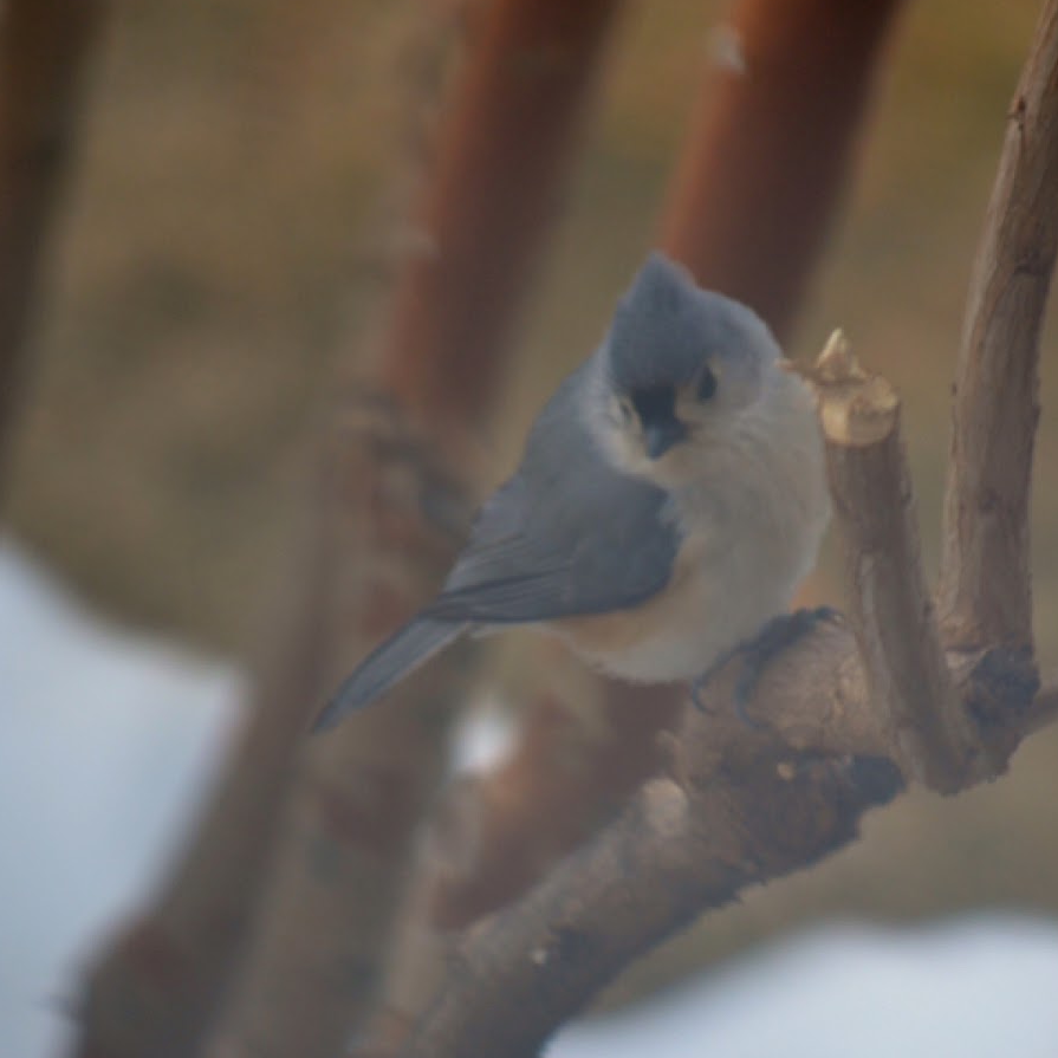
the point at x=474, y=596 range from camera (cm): 51
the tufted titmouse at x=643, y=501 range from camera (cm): 51
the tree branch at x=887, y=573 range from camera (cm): 42
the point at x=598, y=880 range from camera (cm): 51
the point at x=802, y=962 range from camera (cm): 57
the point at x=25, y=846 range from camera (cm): 72
